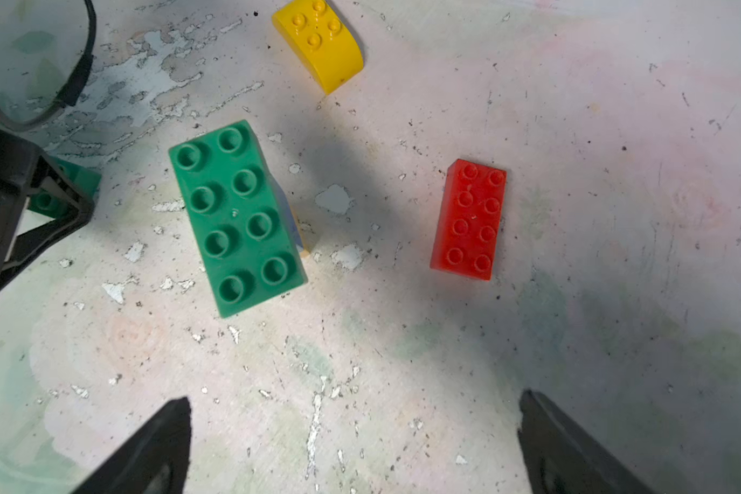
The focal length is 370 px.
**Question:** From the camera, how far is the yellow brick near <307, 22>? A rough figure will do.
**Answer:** It's about 24 centimetres away.

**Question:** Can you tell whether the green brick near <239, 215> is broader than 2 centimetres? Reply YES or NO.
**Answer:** YES

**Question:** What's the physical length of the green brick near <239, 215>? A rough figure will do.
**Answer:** About 6 centimetres, I think.

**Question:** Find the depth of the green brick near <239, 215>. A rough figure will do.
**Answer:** Looks like 13 centimetres.

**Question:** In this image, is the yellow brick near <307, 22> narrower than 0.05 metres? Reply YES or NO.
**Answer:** YES

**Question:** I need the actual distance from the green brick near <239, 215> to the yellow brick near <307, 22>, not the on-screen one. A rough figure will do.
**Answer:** I get 15 centimetres.

